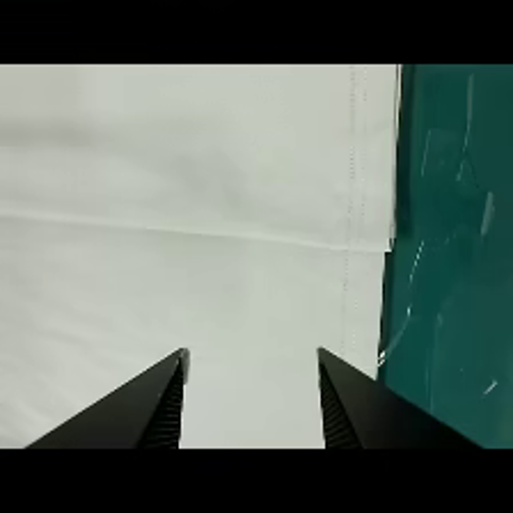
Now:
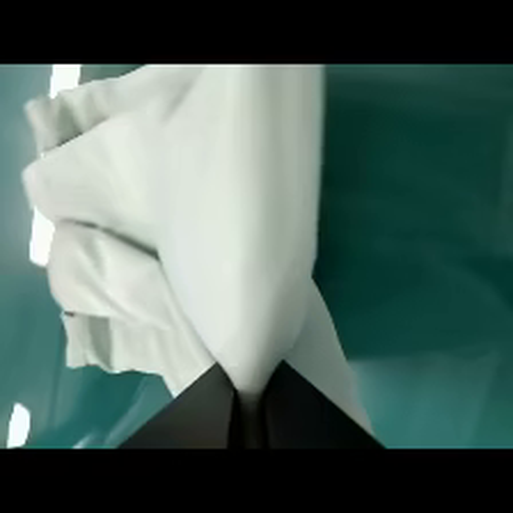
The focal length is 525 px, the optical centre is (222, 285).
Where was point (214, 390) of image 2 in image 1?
on the gripper
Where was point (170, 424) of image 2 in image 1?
on the gripper
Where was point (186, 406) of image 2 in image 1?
on the gripper
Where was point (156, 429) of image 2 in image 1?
on the gripper
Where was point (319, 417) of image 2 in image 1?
on the gripper
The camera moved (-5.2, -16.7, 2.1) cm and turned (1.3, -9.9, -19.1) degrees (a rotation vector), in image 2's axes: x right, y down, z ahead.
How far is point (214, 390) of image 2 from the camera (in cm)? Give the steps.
Match in image 1: it moves with the camera, so can't triangulate
Depth ≈ 13.2 cm
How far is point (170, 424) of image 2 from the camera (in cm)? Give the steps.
Match in image 1: it moves with the camera, so can't triangulate
Depth ≈ 11.3 cm
